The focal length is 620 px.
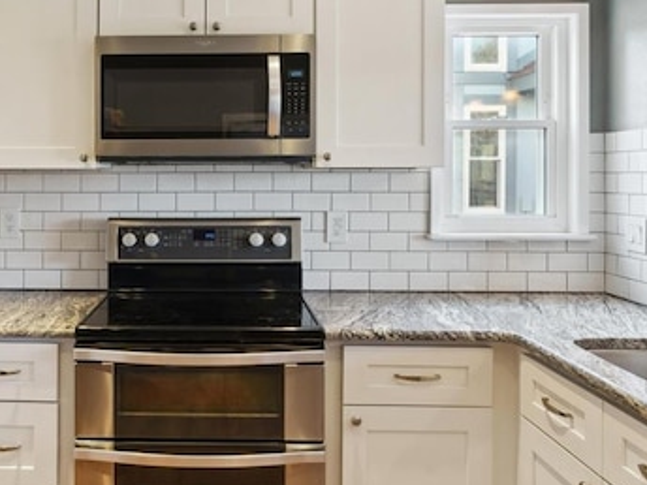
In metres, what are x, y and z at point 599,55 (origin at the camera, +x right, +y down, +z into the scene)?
(1.09, -0.74, 2.39)

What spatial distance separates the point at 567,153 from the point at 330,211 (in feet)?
3.20

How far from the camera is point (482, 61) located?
248cm

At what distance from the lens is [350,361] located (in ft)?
6.13

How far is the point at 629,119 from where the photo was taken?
223 centimetres

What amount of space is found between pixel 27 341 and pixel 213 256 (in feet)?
2.22

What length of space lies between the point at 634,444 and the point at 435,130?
1.15 meters

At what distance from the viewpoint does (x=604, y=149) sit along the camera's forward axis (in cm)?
239

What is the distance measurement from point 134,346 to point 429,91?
1.25 m

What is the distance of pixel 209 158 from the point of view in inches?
81.4

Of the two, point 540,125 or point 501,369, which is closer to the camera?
point 501,369

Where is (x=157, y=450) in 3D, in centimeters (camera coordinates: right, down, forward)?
(-48, 59, 182)

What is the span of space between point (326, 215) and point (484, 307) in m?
0.69

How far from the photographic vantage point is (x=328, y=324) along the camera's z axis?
6.24ft

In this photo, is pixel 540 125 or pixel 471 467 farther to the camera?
pixel 540 125

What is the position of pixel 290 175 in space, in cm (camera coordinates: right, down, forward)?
(-13, -26, 240)

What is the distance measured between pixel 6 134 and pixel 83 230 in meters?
0.47

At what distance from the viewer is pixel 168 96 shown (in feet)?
6.75

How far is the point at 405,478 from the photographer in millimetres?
1876

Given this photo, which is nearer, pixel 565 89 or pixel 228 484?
pixel 228 484

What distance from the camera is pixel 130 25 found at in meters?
2.09
